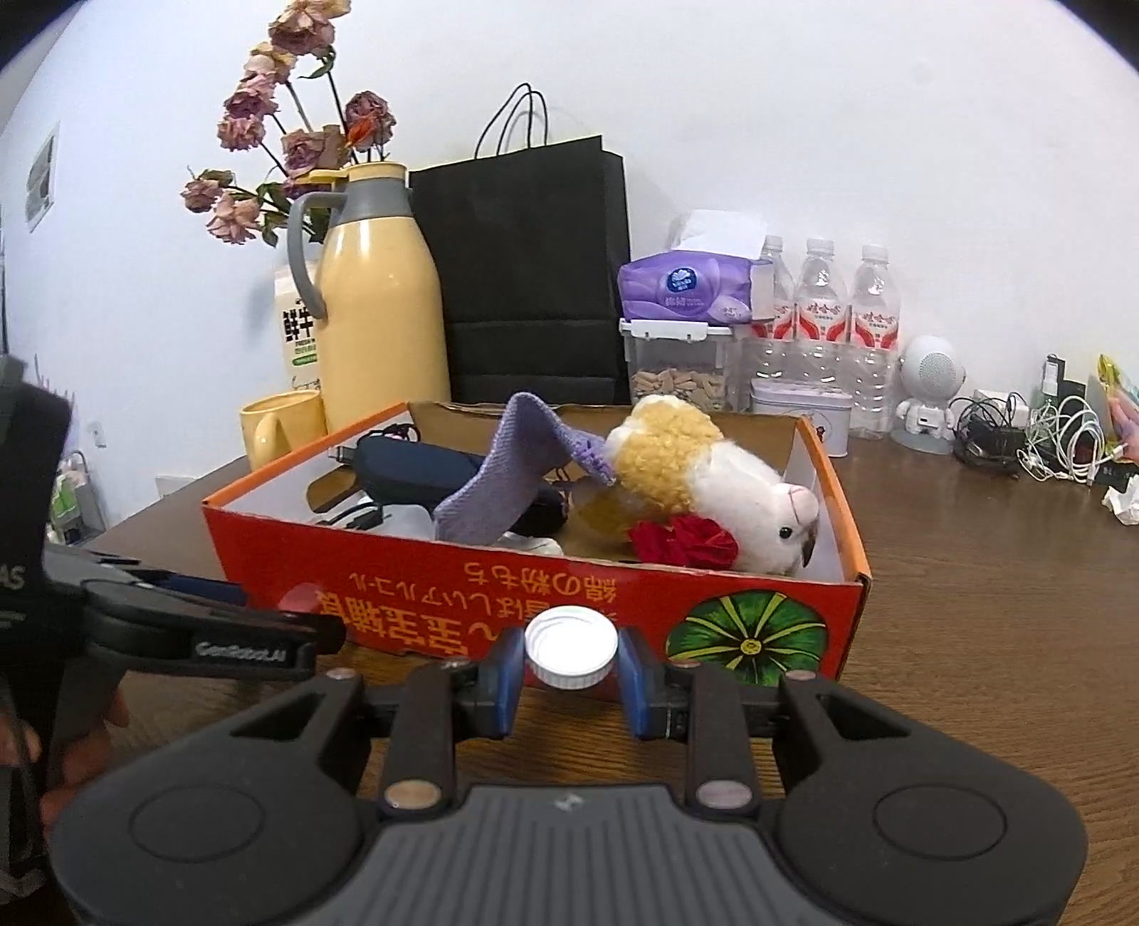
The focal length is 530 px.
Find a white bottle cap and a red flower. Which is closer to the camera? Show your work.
White bottle cap: at (571, 647), depth ~ 14.5 cm
Red flower: at (684, 542), depth ~ 23.4 cm
Compare the depths: 14.5 < 23.4
Closer to the camera: white bottle cap
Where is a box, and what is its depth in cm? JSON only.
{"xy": [570, 592], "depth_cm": 18.9}
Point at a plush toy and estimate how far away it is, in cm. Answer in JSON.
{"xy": [712, 471], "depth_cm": 24.8}
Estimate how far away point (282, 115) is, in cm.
60.0
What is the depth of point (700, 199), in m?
0.53
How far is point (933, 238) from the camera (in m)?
0.46
